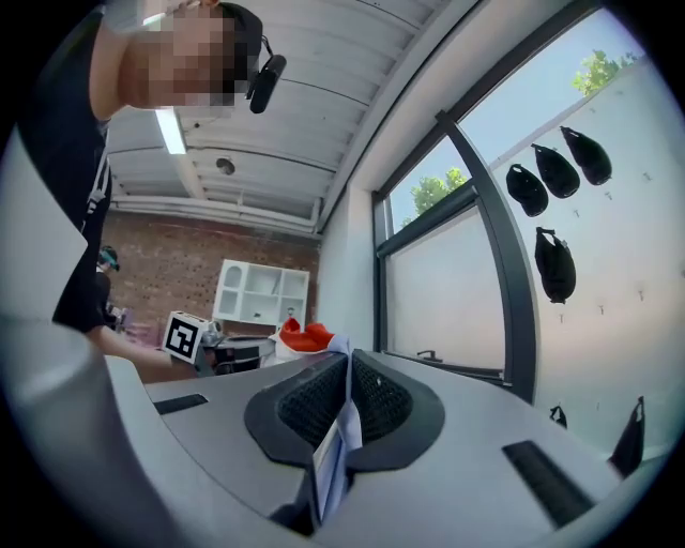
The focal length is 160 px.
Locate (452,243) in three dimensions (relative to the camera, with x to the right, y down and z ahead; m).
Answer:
(0.508, -0.157, 0.739)

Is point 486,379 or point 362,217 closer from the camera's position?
point 486,379

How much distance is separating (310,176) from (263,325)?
1903mm

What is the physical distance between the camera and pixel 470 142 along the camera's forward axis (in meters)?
0.58

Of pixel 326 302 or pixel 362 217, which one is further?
pixel 326 302

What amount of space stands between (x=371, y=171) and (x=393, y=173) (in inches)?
7.70

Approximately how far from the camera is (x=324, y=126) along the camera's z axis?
114.9cm

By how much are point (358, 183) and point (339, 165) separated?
0.34 m

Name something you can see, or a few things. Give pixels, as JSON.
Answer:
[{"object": "garment", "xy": [334, 444]}]

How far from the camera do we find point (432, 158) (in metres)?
0.91

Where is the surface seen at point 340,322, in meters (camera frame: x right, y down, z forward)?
(-0.079, 0.351, 1.147)

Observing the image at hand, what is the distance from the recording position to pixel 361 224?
1389 mm

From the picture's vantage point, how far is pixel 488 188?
0.50m

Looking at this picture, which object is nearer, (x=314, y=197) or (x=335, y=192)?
(x=335, y=192)

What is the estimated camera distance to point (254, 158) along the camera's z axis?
1391 mm

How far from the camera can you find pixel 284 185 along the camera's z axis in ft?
5.94

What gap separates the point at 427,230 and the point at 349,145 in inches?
45.81

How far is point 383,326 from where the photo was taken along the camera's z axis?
1117mm
